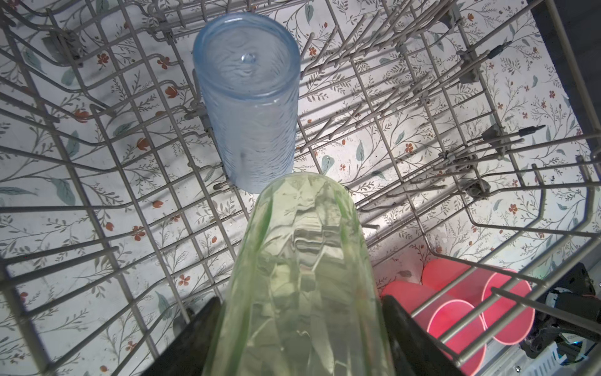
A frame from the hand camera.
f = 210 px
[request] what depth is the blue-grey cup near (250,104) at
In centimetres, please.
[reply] 12.6 centimetres.
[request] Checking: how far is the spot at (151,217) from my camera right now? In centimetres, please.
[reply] 26.6 centimetres.
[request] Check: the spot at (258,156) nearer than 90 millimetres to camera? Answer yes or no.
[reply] No.
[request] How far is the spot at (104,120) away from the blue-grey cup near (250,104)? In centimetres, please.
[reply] 26.0 centimetres.
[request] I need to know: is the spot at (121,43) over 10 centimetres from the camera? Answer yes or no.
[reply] Yes.
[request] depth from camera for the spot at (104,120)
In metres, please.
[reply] 0.264 metres.
